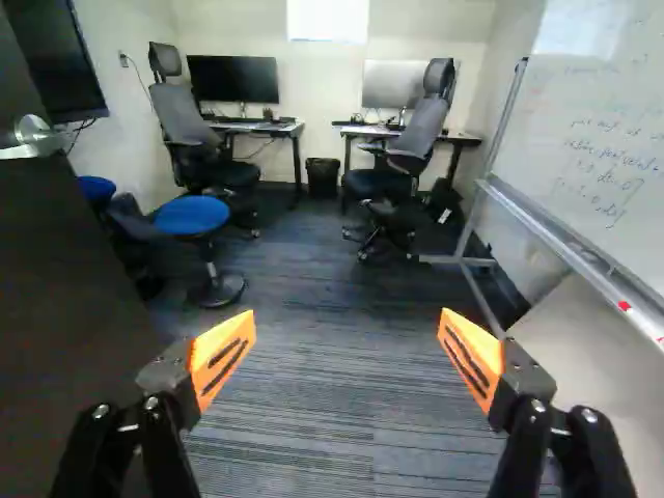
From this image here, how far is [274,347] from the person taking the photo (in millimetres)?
1234

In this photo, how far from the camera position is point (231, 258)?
1.810m

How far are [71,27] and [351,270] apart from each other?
6.260 feet

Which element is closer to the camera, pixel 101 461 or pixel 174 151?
pixel 101 461

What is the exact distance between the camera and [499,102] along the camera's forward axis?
1899mm

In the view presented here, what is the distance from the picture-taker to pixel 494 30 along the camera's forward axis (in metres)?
2.013

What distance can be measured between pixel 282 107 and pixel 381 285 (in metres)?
2.170

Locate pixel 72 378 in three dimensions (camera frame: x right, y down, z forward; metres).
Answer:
(-0.584, 0.257, 0.524)

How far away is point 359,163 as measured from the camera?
280.0 cm

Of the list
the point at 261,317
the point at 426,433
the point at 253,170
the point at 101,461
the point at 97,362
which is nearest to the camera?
the point at 101,461

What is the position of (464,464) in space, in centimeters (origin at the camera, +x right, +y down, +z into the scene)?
(43.9, 72.5, 86.8)

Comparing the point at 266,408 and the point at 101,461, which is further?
the point at 266,408

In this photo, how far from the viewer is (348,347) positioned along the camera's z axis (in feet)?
4.104

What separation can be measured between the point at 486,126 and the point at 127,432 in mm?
2662

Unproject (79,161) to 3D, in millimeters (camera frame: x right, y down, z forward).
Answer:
(-1671, -632, 1550)

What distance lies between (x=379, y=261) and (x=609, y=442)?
5.859ft

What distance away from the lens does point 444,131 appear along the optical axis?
2278mm

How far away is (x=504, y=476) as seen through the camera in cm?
7.7

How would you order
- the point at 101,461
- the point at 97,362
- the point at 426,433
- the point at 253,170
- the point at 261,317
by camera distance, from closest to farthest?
the point at 101,461
the point at 97,362
the point at 426,433
the point at 261,317
the point at 253,170

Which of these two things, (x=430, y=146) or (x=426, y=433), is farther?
(x=430, y=146)

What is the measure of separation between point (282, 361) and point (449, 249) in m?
1.572

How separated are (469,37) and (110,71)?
286.9cm

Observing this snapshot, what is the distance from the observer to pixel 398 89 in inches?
89.36
